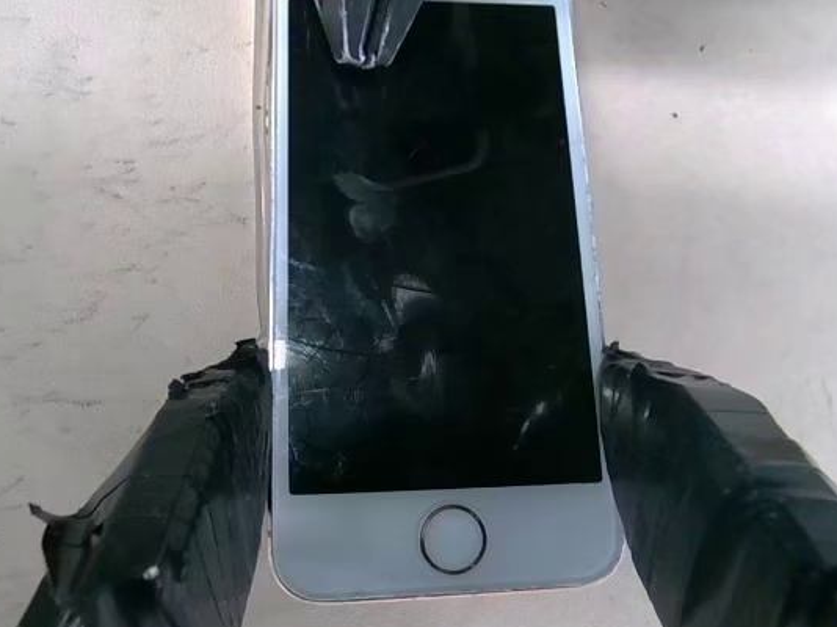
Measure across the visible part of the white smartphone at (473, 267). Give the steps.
Real span: about 5.5 cm
Opposite edges: (264, 276), (593, 263)
Span in pixels = sqrt((593 - 264)^2 + (276 - 263)^2) = 329 px
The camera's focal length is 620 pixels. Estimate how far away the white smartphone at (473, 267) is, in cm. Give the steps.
Distance = focal length * real span / span in pixels = 620 * 5.5 / 329 = 10.4 cm
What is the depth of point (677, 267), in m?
0.12
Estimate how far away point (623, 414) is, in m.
0.09
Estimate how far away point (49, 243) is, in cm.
10.6
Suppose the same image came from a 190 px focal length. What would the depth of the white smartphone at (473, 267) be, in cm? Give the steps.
Distance = focal length * real span / span in pixels = 190 * 5.5 / 329 = 3.2 cm
